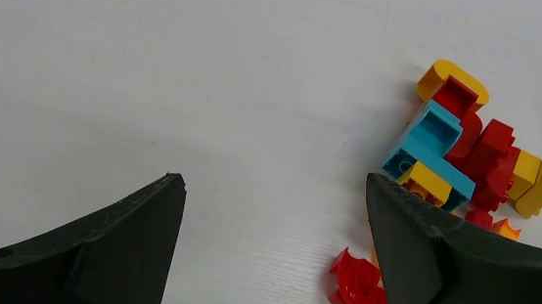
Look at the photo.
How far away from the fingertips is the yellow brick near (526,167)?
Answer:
Around 28.6 centimeters.
